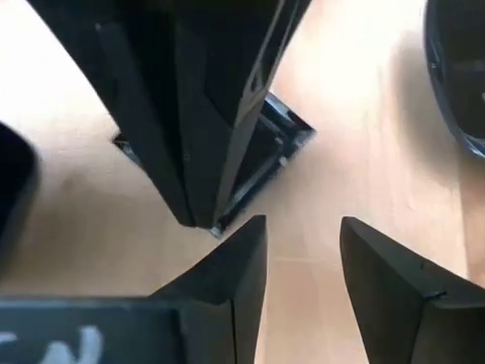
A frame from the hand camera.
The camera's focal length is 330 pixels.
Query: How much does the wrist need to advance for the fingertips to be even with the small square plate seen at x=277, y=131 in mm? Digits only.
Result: 67
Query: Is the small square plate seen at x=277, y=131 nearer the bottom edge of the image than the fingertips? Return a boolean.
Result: False
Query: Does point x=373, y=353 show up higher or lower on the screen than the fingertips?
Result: Lower
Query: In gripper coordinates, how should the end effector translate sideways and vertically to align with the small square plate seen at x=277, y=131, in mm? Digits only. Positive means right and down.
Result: -8, -21
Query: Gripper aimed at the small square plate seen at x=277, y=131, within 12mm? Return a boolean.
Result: False
